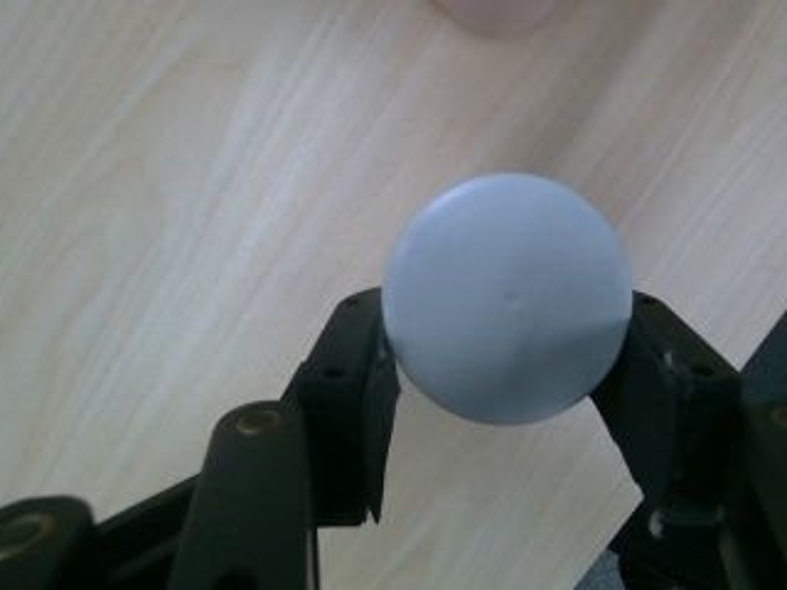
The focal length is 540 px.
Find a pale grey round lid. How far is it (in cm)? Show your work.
Pixel: (507, 288)
Opposite edges: (507, 175), (507, 424)
Size in the image = 424 − 175 = 249 px
Physical size ≈ 4.0 cm
Distance = focal length × physical size ÷ size in the image = 540 × 4.0 ÷ 249 = 8.7 cm
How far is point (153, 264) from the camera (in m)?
0.203
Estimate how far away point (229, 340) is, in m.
0.211
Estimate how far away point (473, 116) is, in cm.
20.7
